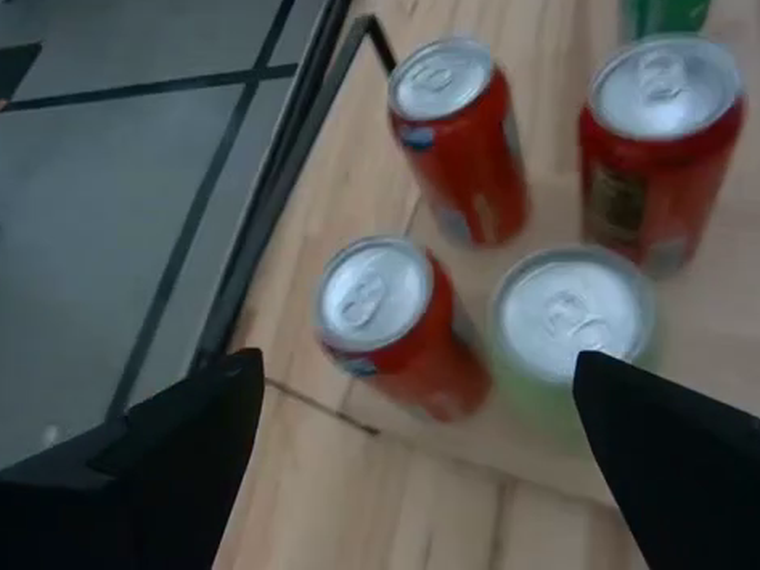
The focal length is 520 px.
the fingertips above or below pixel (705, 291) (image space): Below.
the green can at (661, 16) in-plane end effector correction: Right by 7.9 inches / up by 4.5 inches.
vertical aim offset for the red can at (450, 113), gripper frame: Up by 1.9 inches.
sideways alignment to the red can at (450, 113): Right by 0.9 inches.
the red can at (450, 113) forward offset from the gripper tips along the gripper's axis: 6.5 inches.
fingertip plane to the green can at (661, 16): 13.3 inches.
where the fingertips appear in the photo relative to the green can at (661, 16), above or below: Below.
